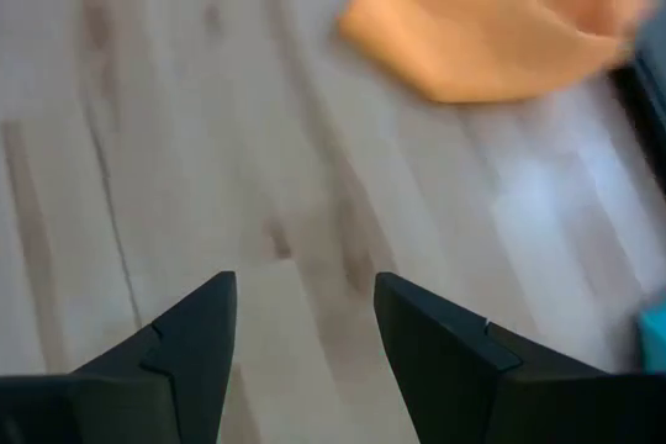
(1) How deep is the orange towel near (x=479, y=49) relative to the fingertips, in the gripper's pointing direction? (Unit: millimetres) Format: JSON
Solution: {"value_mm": 188}
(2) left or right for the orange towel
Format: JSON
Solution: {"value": "right"}
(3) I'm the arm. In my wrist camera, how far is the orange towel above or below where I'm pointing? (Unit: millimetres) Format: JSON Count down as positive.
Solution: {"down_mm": -70}
